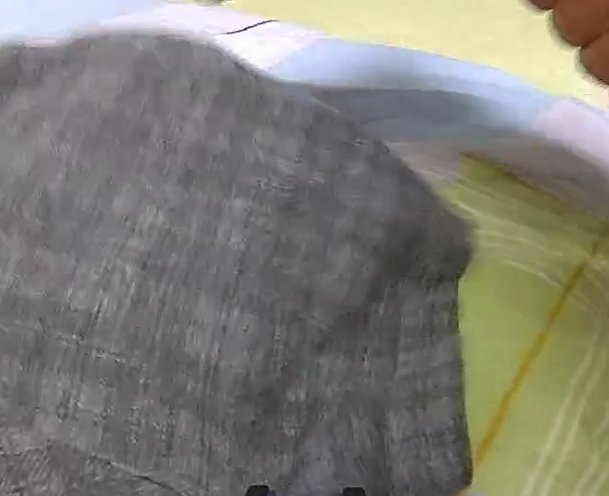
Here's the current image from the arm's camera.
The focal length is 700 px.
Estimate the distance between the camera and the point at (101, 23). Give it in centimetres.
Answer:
The point at (101, 23) has a depth from the camera of 43.4 centimetres.
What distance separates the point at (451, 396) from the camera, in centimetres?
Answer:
The point at (451, 396) appears at a camera distance of 17.1 centimetres.
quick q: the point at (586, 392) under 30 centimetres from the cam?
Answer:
Yep
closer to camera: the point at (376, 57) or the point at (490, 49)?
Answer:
Between the point at (376, 57) and the point at (490, 49), the one that comes first in depth is the point at (376, 57).
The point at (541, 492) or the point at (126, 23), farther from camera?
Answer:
Of the point at (541, 492) and the point at (126, 23), the one farther from the camera is the point at (126, 23).
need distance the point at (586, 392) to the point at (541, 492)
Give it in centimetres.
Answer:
The straight-line distance between the point at (586, 392) and the point at (541, 492) is 4.4 centimetres.
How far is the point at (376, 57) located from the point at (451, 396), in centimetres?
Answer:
The point at (376, 57) and the point at (451, 396) sit about 27.5 centimetres from each other.
